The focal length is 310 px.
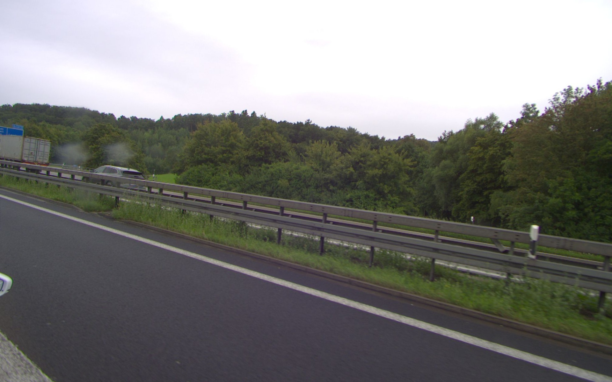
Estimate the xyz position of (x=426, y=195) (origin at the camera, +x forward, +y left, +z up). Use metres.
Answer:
(48.52, -18.42, 0.63)

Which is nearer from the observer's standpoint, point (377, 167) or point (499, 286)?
point (499, 286)

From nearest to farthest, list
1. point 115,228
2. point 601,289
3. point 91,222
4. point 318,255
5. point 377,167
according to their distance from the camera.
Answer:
1. point 601,289
2. point 318,255
3. point 115,228
4. point 91,222
5. point 377,167

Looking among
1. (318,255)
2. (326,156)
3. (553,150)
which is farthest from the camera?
(326,156)

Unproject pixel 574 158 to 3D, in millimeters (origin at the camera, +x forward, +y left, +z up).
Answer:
(21684, -18403, 2726)

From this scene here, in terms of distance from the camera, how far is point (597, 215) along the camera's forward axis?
58.9 ft

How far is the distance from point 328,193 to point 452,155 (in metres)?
24.8

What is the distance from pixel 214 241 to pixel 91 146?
58.1 m

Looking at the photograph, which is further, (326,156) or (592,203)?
(326,156)

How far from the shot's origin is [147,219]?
9935 mm

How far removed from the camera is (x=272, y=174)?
99.2 feet

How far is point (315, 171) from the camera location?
2968 cm

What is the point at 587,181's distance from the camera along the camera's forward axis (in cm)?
1840

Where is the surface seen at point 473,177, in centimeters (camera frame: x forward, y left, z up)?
(3668, -1935, 247)

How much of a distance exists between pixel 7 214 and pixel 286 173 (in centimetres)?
2134

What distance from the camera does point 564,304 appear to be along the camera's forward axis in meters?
5.08

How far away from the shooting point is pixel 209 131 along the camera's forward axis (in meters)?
37.9

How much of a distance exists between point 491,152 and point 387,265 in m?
32.2

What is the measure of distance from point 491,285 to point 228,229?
641 centimetres

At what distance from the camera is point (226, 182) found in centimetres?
3185

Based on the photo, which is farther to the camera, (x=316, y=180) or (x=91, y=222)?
(x=316, y=180)

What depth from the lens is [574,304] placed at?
4.72 m

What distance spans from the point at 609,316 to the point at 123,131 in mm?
70182
